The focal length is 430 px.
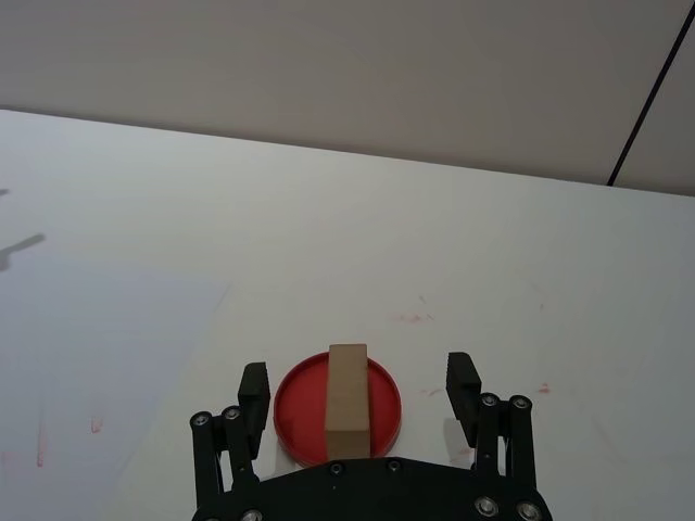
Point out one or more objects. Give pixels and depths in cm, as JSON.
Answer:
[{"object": "stamp", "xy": [348, 396], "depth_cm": 17.6}]

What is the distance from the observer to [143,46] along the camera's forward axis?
38.7cm

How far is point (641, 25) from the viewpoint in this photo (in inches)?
11.20

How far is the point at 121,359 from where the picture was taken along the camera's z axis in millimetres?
242

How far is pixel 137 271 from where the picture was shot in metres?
0.295

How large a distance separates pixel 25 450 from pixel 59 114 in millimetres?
400

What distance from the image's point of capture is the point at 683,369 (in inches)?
9.28

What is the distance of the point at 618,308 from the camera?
269mm

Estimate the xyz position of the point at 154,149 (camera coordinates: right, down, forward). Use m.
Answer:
(-0.185, -0.109, 0.414)

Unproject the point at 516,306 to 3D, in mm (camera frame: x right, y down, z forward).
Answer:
(109, 29, 271)

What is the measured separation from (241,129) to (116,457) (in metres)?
0.317

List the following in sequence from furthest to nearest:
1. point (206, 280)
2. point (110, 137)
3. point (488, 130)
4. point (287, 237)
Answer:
point (110, 137), point (488, 130), point (287, 237), point (206, 280)

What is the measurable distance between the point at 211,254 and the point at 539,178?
28.2cm

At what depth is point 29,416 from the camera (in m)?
0.217

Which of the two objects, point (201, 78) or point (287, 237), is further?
point (201, 78)

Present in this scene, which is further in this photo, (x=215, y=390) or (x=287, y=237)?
(x=287, y=237)

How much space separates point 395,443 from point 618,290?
18.7cm

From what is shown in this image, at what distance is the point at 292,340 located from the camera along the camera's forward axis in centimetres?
25.3
